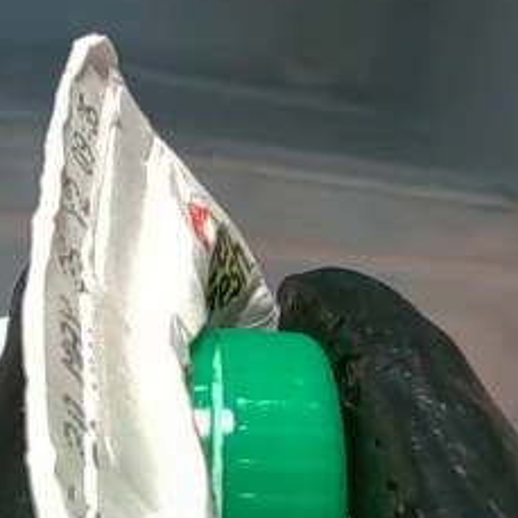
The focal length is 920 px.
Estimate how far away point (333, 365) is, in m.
0.075
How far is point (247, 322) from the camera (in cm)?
9.9
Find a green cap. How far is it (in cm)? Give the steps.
Pixel: (263, 390)
Edge pixels: (215, 508), (346, 482)
Span in the image = √((346 - 215)² + (508 - 482)²) = 134 px
True span ≈ 1.0 cm
Distance from the camera = focal length × true span / span in the image = 920 × 1.0 / 134 = 6.9 cm
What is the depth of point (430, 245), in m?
0.330
